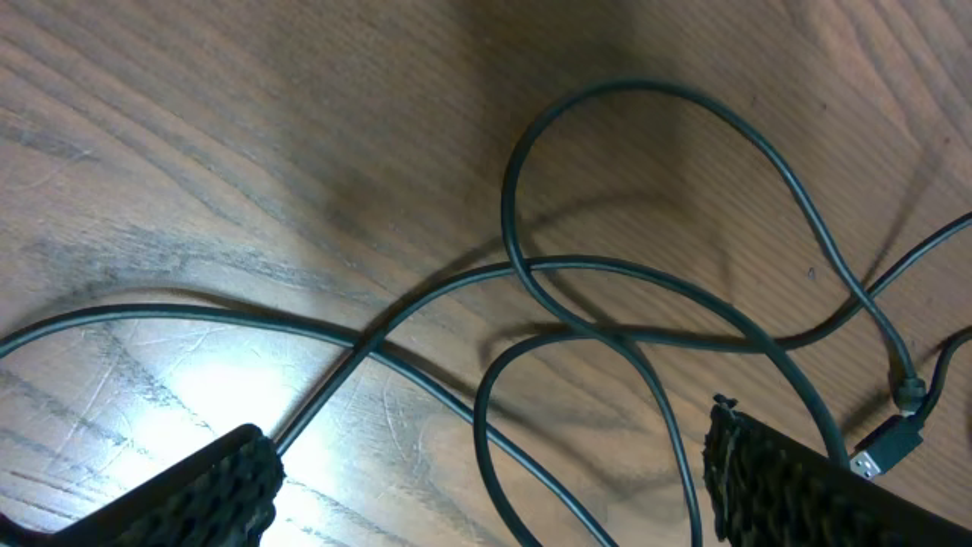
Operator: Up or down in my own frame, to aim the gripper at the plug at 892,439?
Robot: down
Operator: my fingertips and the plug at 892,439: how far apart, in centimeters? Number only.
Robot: 25.7
